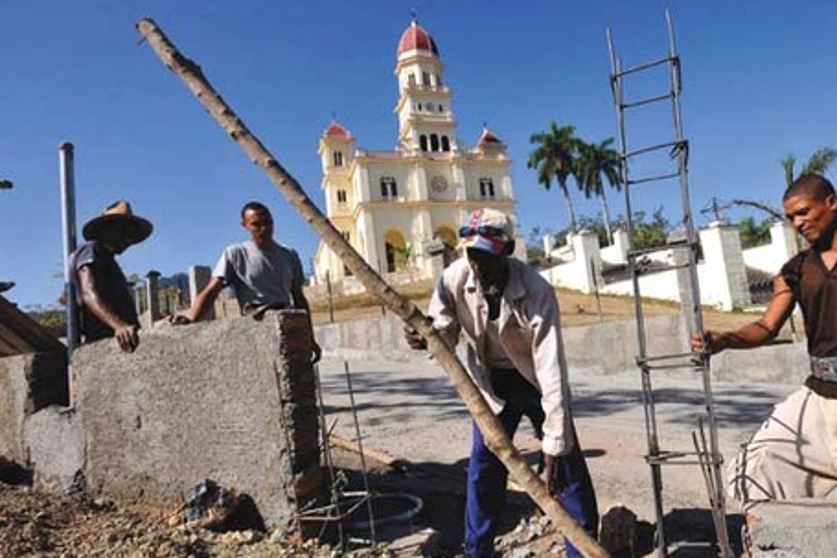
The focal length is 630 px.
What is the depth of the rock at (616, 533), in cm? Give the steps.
Edges: (618, 504), (618, 556)
Real span ≈ 25.5 cm
Apparent span = 556 − 504 = 52 px
Depth = focal length × real span ÷ apparent span = 630 × 25.5 ÷ 52 = 308.9 cm
